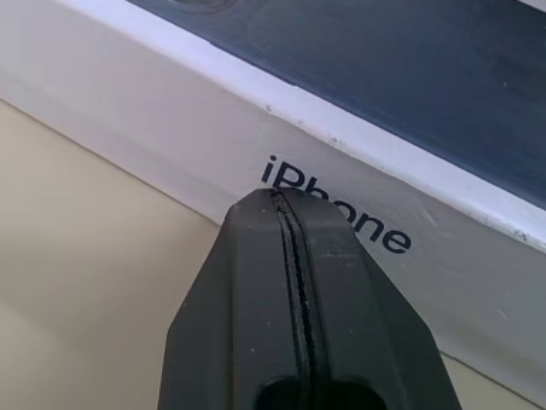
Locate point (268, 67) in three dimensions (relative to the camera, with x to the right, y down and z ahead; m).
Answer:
(-0.001, -0.024, 0.097)

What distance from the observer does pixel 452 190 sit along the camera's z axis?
0.289 feet

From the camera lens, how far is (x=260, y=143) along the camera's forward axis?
3.67 inches

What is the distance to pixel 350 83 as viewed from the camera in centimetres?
10.0

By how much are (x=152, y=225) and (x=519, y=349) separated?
0.235 ft

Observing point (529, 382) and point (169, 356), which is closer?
point (169, 356)

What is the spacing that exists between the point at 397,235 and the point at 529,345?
3.2 cm

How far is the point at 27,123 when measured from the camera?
122 millimetres

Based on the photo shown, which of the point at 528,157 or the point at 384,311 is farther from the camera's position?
the point at 528,157

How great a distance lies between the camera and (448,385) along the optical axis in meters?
0.06

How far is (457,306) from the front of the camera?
0.10 m

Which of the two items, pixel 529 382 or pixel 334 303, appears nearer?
pixel 334 303

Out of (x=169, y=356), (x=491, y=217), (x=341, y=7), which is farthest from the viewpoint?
(x=341, y=7)

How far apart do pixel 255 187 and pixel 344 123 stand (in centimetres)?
2.0

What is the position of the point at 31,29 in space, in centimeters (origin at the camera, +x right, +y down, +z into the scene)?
(-4.7, -3.4, 10.3)

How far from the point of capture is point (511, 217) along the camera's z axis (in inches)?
3.46

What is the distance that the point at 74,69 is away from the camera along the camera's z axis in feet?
0.34

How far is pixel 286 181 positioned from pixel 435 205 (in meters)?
0.02

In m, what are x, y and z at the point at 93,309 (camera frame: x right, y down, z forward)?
(-0.032, 0.018, 0.098)

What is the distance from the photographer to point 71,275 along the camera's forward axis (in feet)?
0.33

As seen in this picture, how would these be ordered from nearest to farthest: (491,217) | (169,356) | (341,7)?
(169,356) → (491,217) → (341,7)

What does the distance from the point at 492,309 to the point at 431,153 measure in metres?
0.03

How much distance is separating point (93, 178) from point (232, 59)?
4.3 cm
